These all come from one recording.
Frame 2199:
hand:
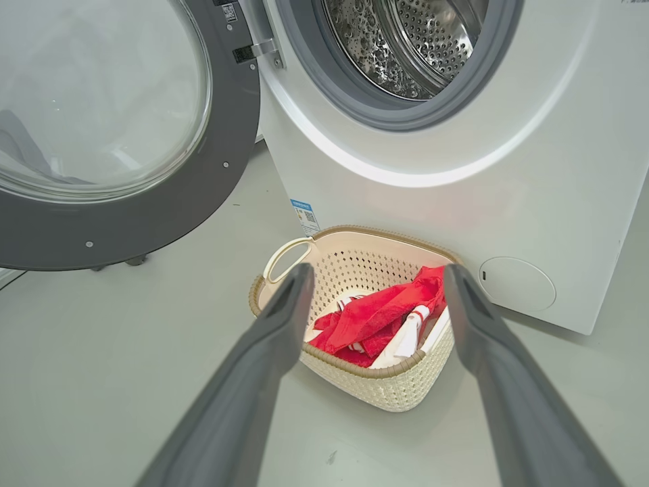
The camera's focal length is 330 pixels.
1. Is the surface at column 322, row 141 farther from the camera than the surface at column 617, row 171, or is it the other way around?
It's the surface at column 322, row 141.
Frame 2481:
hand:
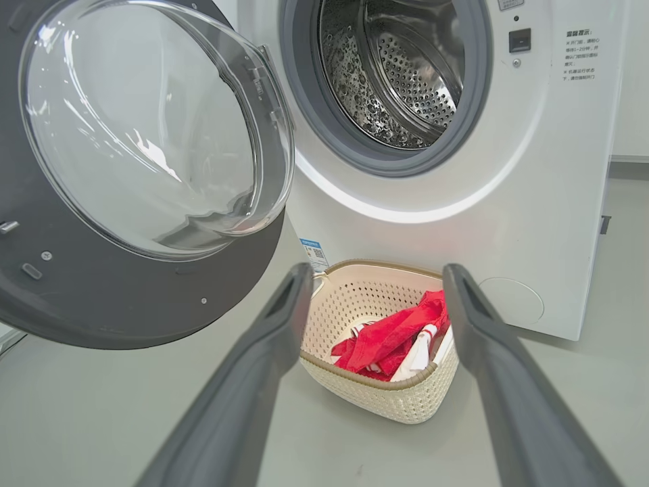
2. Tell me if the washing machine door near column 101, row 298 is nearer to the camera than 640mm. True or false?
true
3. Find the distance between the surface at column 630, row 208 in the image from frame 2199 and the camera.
Approximately 279mm.
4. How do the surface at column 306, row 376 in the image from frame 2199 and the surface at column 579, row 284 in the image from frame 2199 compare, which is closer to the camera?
It looks like the surface at column 579, row 284 in the image from frame 2199 is nearer.
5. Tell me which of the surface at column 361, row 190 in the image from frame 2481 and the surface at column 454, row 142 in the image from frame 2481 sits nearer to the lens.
The surface at column 454, row 142 in the image from frame 2481, by the look of it.
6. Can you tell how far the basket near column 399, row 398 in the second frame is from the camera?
Estimated at 410mm.
